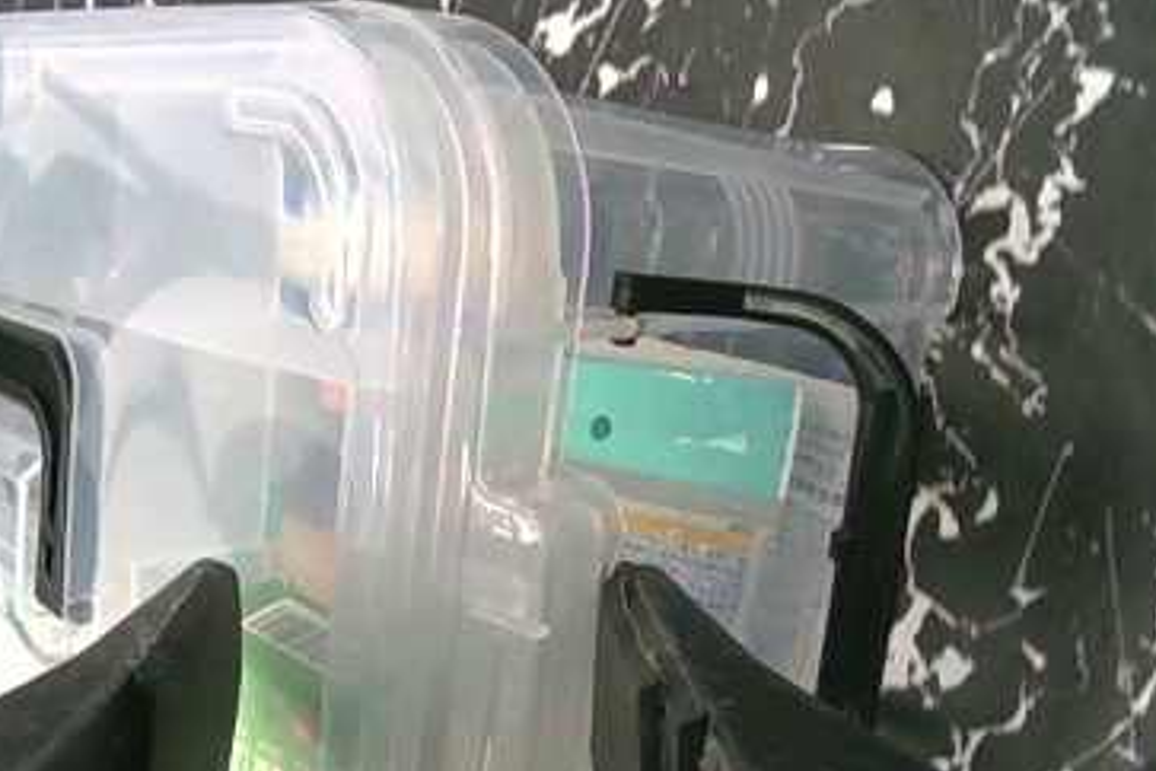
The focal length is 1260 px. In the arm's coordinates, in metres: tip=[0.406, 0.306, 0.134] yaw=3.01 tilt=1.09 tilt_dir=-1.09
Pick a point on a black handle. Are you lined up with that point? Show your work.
Black handle: at (11, 358)
Spot straight below the gripper: (421, 583)
Gap right in the picture ~ -0.071 m
Gap up in the picture ~ 0.026 m
Picture right, in the arm's axes = (cos(yaw), sin(yaw)) = (cos(3.01), sin(3.01)) = (-0.991, 0.131)
Picture up, in the arm's axes = (-sin(yaw), cos(yaw)) = (-0.131, -0.991)
Move = gap right * picture right + gap up * picture up = -0.071 * (-0.991, 0.131) + 0.026 * (-0.131, -0.991) = (0.067, -0.035) m
Target = tip + move = (0.406, 0.306) + (0.067, -0.035) = (0.473, 0.271) m
Distance to move = sqrt(0.067**2 + (-0.035)**2) = 0.076 m
Lined up (within 0.02 m)? 0.076 >= 0.02, so no
